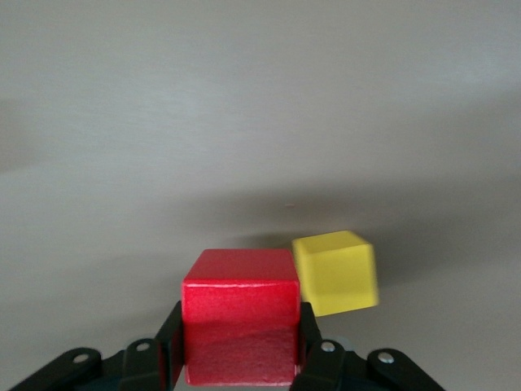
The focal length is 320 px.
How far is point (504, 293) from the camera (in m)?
0.302
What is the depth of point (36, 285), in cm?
26.4
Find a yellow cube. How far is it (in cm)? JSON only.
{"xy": [335, 262], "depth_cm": 23.0}
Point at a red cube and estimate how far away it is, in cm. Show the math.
Location: (241, 293)
Endpoints: (182, 317), (299, 317)
Apparent span = 299 - 182 = 117 px
True span ≈ 5.0 cm
Distance from the camera = focal length · true span / apparent span = 320 · 5.0 / 117 = 13.7 cm
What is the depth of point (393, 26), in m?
0.259
